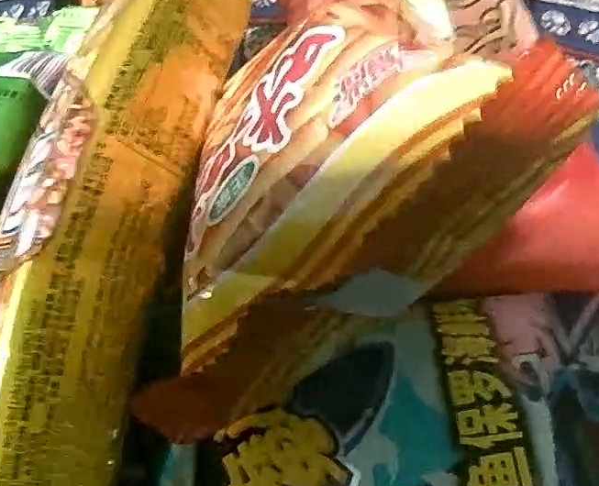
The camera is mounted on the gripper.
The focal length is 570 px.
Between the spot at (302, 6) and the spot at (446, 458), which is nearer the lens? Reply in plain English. The spot at (446, 458), by the look of it.
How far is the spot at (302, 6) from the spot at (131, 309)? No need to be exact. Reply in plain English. It comes to 4 inches.
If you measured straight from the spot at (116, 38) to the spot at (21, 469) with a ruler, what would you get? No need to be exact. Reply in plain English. ~3 inches
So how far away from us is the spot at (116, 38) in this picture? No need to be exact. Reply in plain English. Estimated at 4 inches.
